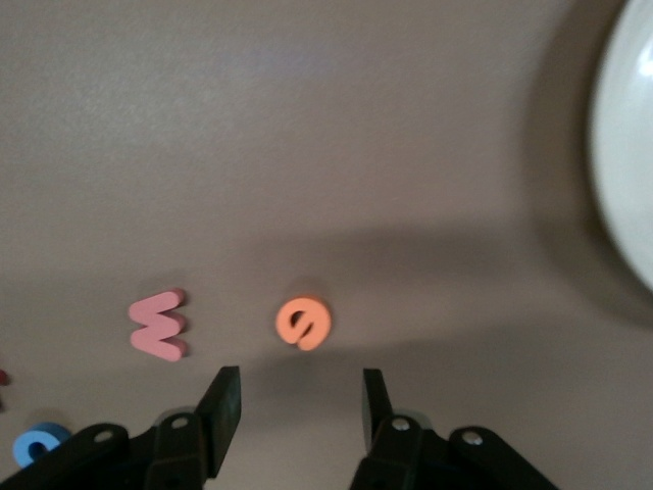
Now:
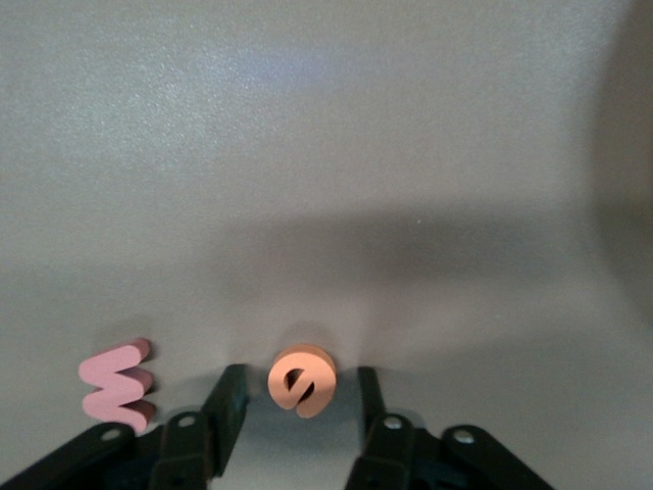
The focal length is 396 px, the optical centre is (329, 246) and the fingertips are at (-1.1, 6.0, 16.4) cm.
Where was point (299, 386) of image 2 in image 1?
[300, 325]
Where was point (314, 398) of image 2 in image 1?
[312, 335]
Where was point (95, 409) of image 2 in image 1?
[140, 343]
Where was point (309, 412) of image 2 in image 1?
[308, 346]
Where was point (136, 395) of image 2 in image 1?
[173, 332]
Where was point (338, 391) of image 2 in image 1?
[331, 332]
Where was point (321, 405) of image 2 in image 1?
[318, 341]
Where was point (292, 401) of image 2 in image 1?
[294, 337]
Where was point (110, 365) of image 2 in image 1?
[153, 307]
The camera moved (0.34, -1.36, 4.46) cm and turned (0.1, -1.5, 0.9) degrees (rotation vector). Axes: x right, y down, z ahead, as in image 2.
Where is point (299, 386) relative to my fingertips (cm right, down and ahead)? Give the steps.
In image 1: (300, 325)
Lens distortion: small
Without the rotation = (300, 325) rotated by (-0.1, 1.5, -0.9) degrees = (312, 326)
Parallax in y = 326 - 386 = -60 px
Pixels from centre = 326 - 246 = 80 px
Depth = (focal length × move down - pixels from centre × move ahead) / parallax = (396 × (-1.36) - 80 × 4.46) / (-60) = (-538.56 - 356.8) / (-60) = -895.36 / (-60) = 14.9 cm
Right of the camera = (x - centre x) × depth / focal length = (299 - 329) × 14.9 / 396 = -1.1 cm
Down from the camera = (y - centre y) × depth / focal length = (386 - 246) × 14.9 / 396 = 5.3 cm
Offset = (right, down, depth) - fingertips = (-1.1, 5.3, 14.9) - (-1.1, 6.0, 16.4) = (0.0, -0.7, -1.5) cm
Between the fingers? yes
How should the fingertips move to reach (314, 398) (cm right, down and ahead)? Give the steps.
In image 1: (312, 335)
Lens distortion: small
Without the rotation = (312, 335) rotated by (-0.1, 1.5, -0.9) degrees = (324, 336)
Parallax in y = 336 - 398 = -62 px
Pixels from centre = 336 - 246 = 90 px
Depth = (focal length × move down - pixels from centre × move ahead) / parallax = (396 × (-1.36) - 90 × 4.46) / (-62) = (-538.56 - 401.4) / (-62) = -939.96 / (-62) = 15.2 cm
Right of the camera = (x - centre x) × depth / focal length = (314 - 329) × 15.2 / 396 = -0.6 cm
Down from the camera = (y - centre y) × depth / focal length = (398 - 246) × 15.2 / 396 = 5.8 cm
Offset = (right, down, depth) - fingertips = (-0.6, 5.8, 15.2) - (-1.1, 6.0, 16.4) = (0.5, -0.2, -1.2) cm
Between the fingers? yes
